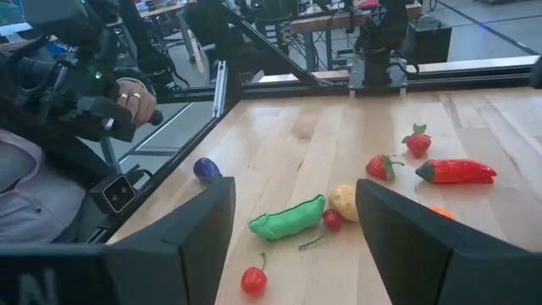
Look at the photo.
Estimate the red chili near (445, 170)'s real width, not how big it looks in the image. 2.9 centimeters
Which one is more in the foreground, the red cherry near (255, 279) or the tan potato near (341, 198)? the red cherry
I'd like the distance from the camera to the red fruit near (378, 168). 37.6 centimeters
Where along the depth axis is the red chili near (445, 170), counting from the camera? 34.2 centimeters
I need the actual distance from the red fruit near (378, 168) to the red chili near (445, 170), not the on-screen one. 7.8 centimeters
